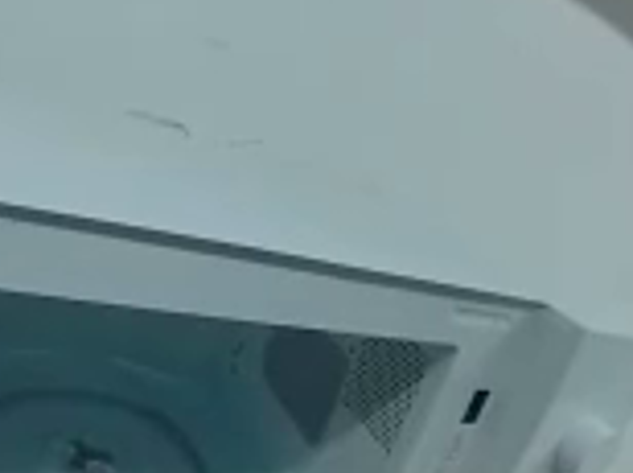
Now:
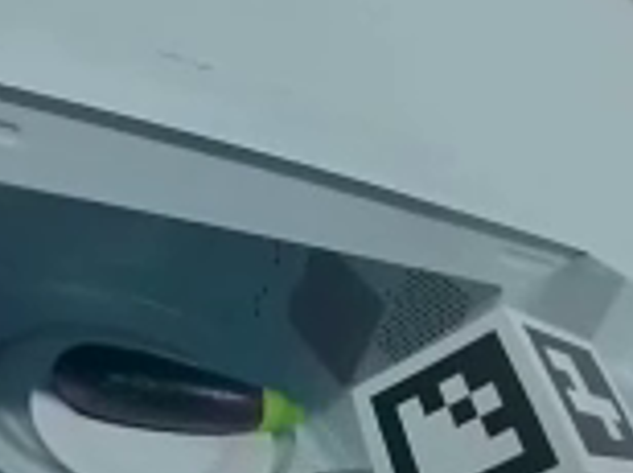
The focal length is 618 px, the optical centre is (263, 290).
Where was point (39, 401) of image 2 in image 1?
[6, 471]
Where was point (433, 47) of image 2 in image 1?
[409, 90]
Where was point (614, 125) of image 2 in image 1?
[601, 155]
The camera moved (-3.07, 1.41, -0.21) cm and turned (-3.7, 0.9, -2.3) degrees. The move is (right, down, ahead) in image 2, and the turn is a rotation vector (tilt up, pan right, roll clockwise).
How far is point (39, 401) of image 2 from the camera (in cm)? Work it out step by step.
Same point in image 1: (6, 471)
Lens distortion: too large to triangulate
Depth: about 38.2 cm
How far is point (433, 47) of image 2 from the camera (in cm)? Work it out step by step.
Same point in image 1: (409, 90)
Lens distortion: too large to triangulate
Depth: about 73.3 cm
